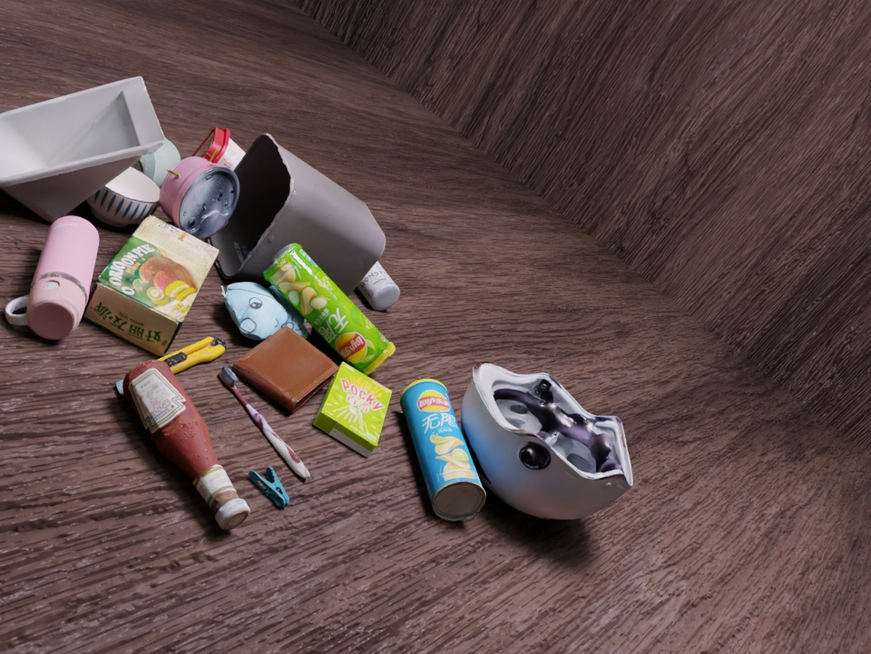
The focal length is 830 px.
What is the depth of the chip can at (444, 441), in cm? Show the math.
Edge pixels: (412, 382), (465, 520)
Physical size across the view ≈ 19.9 cm
Apparent size = √((465 − 412)² + (520 − 382)²) = 148 px
Depth = focal length × physical size ÷ apparent size = 830 × 19.9 ÷ 148 = 111.6 cm
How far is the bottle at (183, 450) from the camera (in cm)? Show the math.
Edge pixels: (137, 365), (237, 526)
Physical size across the view ≈ 19.8 cm
Apparent size = √((237 − 137)² + (526 − 365)²) = 190 px
Depth = focal length × physical size ÷ apparent size = 830 × 19.8 ÷ 190 = 86.5 cm
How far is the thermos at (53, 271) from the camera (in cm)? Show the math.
Edge pixels: (91, 223), (32, 331)
Physical size across the view ≈ 14.8 cm
Apparent size = √((91 − 32)² + (331 − 223)²) = 123 px
Depth = focal length × physical size ÷ apparent size = 830 × 14.8 ÷ 123 = 99.9 cm
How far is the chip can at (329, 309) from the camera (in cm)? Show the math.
Edge pixels: (275, 255), (380, 365)
Physical size across the view ≈ 22.2 cm
Apparent size = √((380 − 275)² + (365 − 255)²) = 152 px
Depth = focal length × physical size ÷ apparent size = 830 × 22.2 ÷ 152 = 121.2 cm
